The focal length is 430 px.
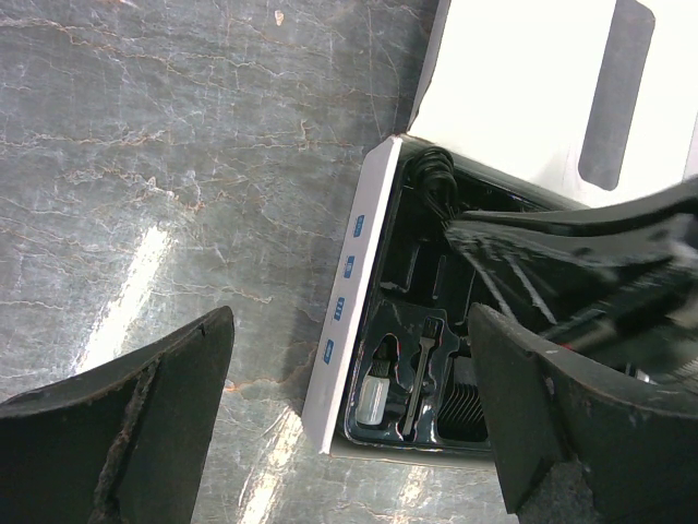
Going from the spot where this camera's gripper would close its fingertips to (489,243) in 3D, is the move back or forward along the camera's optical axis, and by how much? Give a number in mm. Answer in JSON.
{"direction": "forward", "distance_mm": 83}

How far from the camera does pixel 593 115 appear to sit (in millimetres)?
325

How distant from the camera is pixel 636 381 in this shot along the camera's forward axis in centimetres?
8.3

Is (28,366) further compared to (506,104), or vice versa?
(506,104)

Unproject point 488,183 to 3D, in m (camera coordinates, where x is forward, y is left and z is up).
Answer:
(0.308, -0.096, 0.057)

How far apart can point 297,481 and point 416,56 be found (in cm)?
34.3

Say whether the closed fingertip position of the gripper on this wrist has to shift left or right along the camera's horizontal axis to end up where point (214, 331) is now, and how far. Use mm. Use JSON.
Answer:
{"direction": "left", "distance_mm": 41}

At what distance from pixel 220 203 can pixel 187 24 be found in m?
0.121

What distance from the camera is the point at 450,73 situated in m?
0.281

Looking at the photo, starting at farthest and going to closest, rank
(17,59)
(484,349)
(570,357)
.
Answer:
(17,59), (484,349), (570,357)

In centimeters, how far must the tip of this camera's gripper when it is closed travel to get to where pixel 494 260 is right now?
11.8

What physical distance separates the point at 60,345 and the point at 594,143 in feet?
1.315

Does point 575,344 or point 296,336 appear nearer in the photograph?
point 575,344

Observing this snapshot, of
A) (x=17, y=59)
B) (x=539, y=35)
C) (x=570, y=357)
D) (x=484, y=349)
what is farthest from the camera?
(x=539, y=35)

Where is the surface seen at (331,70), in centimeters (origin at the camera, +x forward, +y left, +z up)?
(31.9, 1.8, 14.4)

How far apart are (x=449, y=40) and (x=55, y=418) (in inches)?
11.62

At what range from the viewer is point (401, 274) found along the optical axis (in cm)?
28.7

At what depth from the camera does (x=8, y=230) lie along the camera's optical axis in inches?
10.01

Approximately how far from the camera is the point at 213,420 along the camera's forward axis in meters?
0.129

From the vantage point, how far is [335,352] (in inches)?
10.91

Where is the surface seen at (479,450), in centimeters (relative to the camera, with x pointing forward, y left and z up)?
(30.6, -8.9, -13.4)

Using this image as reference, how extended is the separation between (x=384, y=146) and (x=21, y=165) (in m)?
0.224

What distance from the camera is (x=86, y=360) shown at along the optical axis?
0.885 feet

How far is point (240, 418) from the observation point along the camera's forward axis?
0.303 meters

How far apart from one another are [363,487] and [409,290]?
0.551 feet

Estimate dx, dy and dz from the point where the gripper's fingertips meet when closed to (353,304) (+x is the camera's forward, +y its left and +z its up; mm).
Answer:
(118, -1, -7)

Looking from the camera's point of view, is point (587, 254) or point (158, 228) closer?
point (587, 254)
